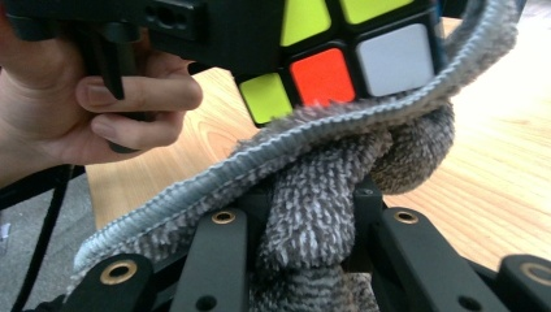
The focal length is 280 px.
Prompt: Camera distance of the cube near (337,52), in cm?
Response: About 7.0 cm from the camera.

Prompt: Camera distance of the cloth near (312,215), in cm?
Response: About 6.8 cm from the camera.

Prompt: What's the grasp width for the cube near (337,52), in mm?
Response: I'd say 14 mm.

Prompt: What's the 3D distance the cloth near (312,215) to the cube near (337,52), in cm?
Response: It's about 4.0 cm.

